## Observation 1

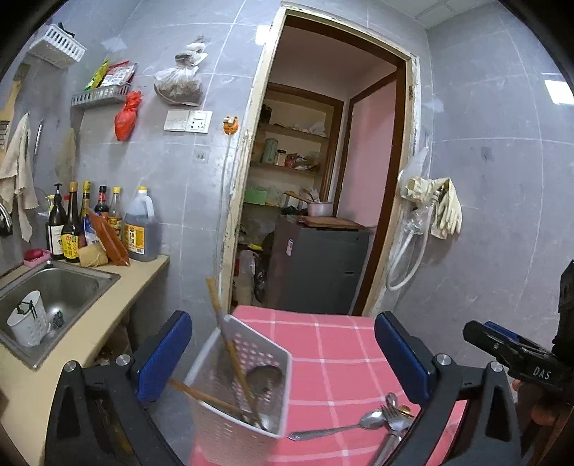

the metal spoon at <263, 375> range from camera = 21 cm
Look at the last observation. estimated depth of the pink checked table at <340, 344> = 45 cm
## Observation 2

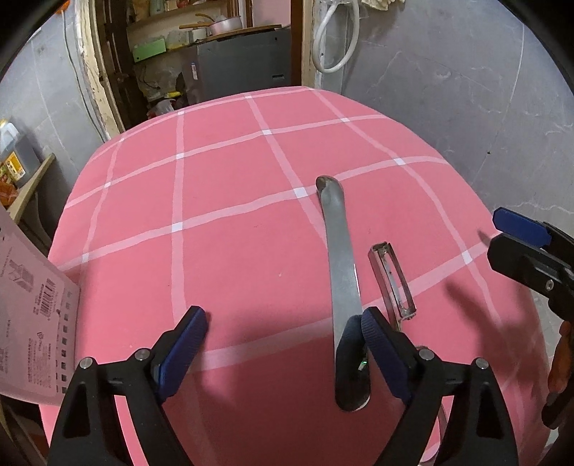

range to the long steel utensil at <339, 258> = 13 cm
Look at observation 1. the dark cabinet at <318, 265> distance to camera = 130 cm
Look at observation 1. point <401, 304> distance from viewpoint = 96 cm
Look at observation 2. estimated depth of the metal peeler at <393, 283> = 12 cm
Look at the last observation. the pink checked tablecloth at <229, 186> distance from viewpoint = 18 cm
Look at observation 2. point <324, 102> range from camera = 26 cm
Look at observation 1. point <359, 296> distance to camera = 114 cm
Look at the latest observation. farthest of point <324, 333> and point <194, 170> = Point <194, 170>
